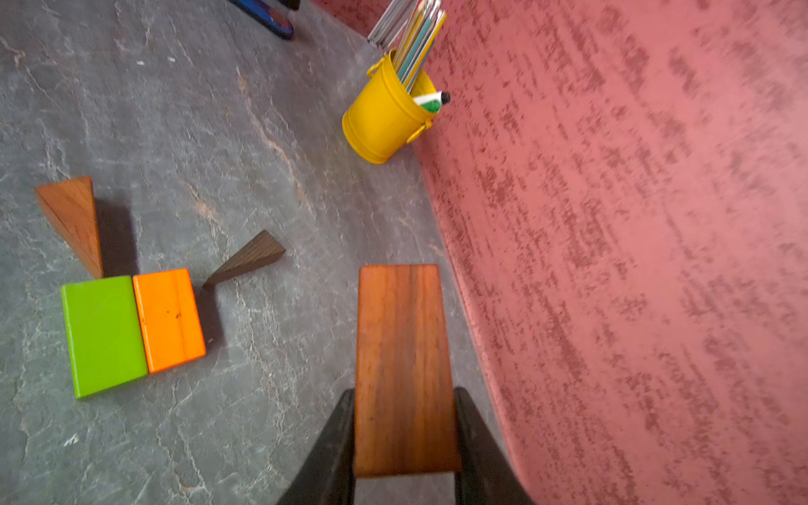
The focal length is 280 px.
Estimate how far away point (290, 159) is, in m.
0.339
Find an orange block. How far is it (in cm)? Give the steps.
Location: (164, 291)
Opposite edges: (159, 272), (178, 364)
Span in pixels = sqrt((178 - 159)^2 + (364 - 272)^2) = 94 px
Real span: about 5.9 cm
Depth = focal length * real span / span in pixels = 280 * 5.9 / 94 = 17.6 cm
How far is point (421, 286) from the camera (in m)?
0.101
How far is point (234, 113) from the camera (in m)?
0.309
